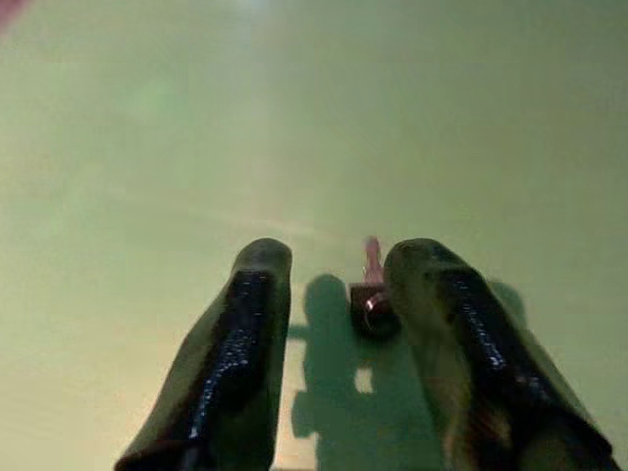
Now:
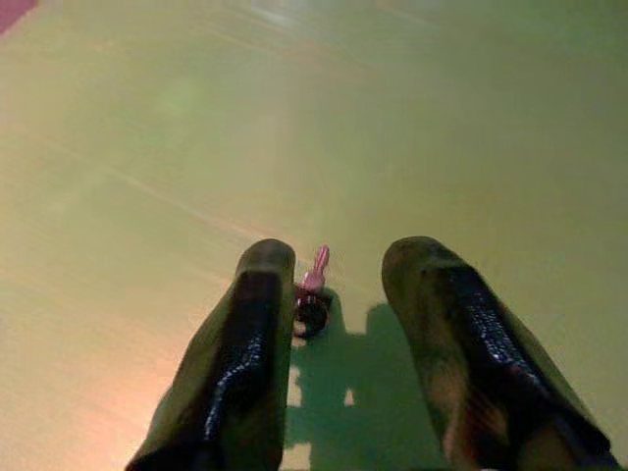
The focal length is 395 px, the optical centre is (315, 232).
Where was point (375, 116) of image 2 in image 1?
[299, 74]
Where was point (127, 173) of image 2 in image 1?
[22, 195]
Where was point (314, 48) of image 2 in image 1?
[222, 19]
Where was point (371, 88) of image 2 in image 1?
[291, 46]
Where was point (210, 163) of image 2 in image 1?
[116, 164]
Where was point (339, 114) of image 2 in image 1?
[257, 81]
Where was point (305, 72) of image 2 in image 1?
[215, 45]
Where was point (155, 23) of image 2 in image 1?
[43, 30]
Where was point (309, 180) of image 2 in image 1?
[231, 158]
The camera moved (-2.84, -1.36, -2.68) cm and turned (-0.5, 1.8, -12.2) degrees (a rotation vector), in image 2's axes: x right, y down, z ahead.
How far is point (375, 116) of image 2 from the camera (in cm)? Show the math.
In image 1: (299, 74)
Lens distortion: small
With the camera's turn undone = (299, 74) rotated by (0.5, -1.8, 12.2) degrees = (321, 69)
Disparity in x = 321 - 375 = -54 px
Pixels from centre = 321 - 315 = 6 px
Depth = (focal length * move right - pixels from centre * move ahead) / disparity = (395 * (-2.84) - 6 * (-2.68)) / (-54) = (-1121.8 - (-16.08)) / (-54) = -1105.72 / (-54) = 20.5 cm
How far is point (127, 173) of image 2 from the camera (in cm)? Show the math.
In image 1: (22, 195)
Lens distortion: small
With the camera's turn undone = (22, 195) rotated by (0.5, -1.8, 12.2) degrees = (17, 127)
Disparity in x = 17 - 127 = -110 px
Pixels from centre = 17 - 315 = -298 px
Depth = (focal length * move right - pixels from centre * move ahead) / disparity = (395 * (-2.84) - (-298) * (-2.68)) / (-110) = (-1121.8 - 798.64) / (-110) = -1920.44 / (-110) = 17.5 cm
